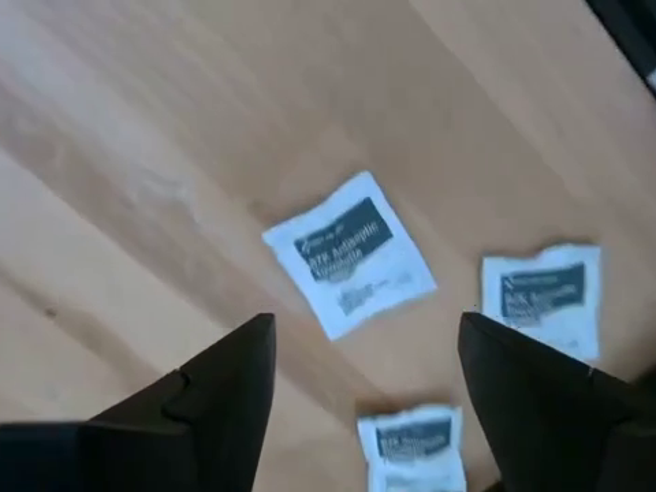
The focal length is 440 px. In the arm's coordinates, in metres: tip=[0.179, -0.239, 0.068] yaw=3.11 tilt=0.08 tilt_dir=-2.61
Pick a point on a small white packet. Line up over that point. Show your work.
Small white packet: at (343, 246)
Going straight down, the gripper lands at: (340, 248)
Gap right in the picture ≈ 0.001 m
Gap up in the picture ≈ 0.001 m
Picture right, in the arm's axes = (cos(yaw), sin(yaw)) = (cos(3.11), sin(3.11)) = (-1.000, 0.032)
Picture up, in the arm's axes = (-sin(yaw), cos(yaw)) = (-0.032, -1.000)
Move = gap right × picture right + gap up × picture up = 0.001 × (-1.000, 0.032) + 0.001 × (-0.032, -1.000) = (-0.001, -0.001) m
New position = tip + move = (0.179, -0.239) + (-0.001, -0.001) = (0.178, -0.240) m
Length of the move = √((-0.001)² + (-0.001)²) = 0.001 m
Lined up already (within 0.02 m)? 0.001 < 0.02, so yes
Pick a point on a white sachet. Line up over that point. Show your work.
White sachet: at (410, 439)
Going straight down, the gripper lands at: (340, 248)
Gap right in the picture ≈ 0.033 m
Gap up in the picture ≈ -0.092 m
Picture right, in the arm's axes = (cos(yaw), sin(yaw)) = (cos(3.11), sin(3.11)) = (-1.000, 0.032)
Picture up, in the arm's axes = (-sin(yaw), cos(yaw)) = (-0.032, -1.000)
Move = gap right × picture right + gap up × picture up = 0.033 × (-1.000, 0.032) + (-0.092) × (-0.032, -1.000) = (-0.030, 0.093) m
New position = tip + move = (0.179, -0.239) + (-0.030, 0.093) = (0.149, -0.146) m
Length of the move = √((-0.030)² + 0.093²) = 0.098 m
Lined up already (within 0.02 m)? 0.098 ≥ 0.02, so no
